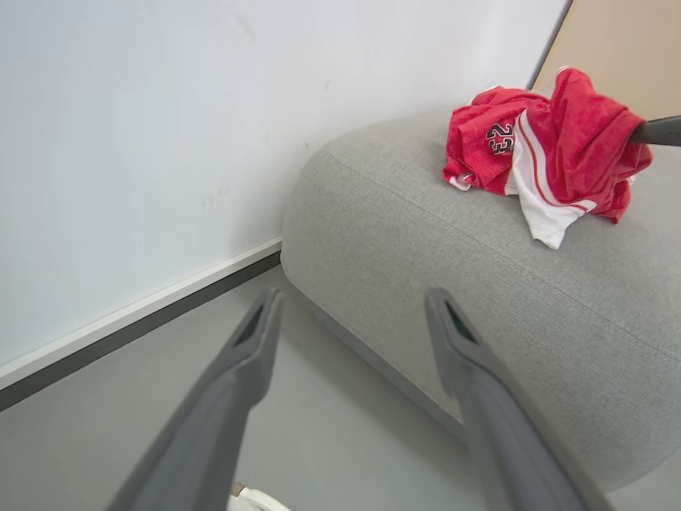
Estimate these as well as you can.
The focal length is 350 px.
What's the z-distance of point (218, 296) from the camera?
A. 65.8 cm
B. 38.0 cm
A.
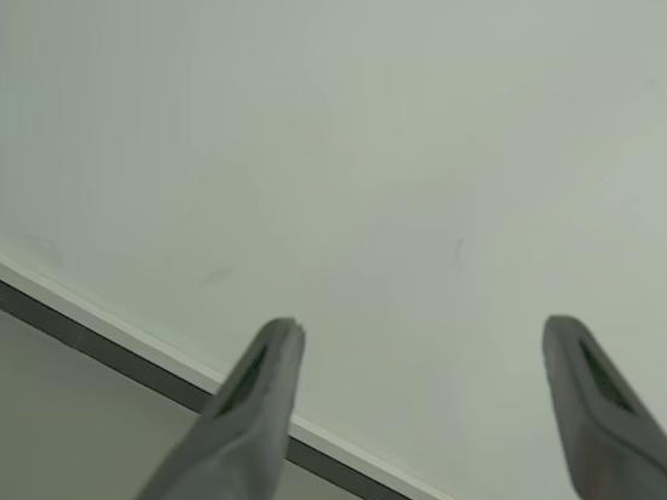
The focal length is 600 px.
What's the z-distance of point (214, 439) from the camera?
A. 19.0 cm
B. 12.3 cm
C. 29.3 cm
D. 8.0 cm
D.
